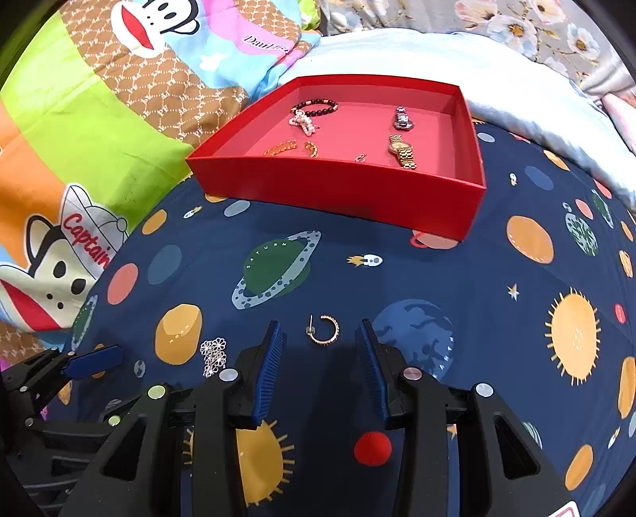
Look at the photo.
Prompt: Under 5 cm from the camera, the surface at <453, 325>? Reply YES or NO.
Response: NO.

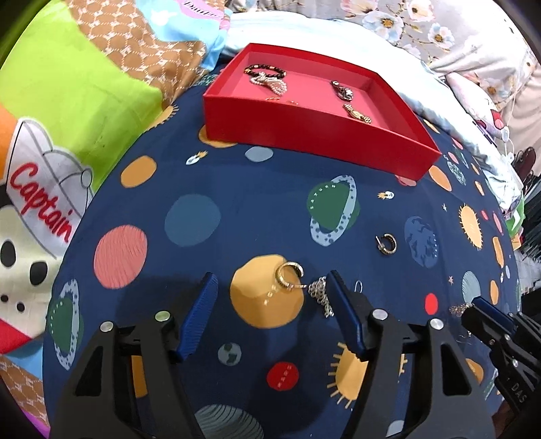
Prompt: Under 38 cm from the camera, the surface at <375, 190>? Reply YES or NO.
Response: YES.

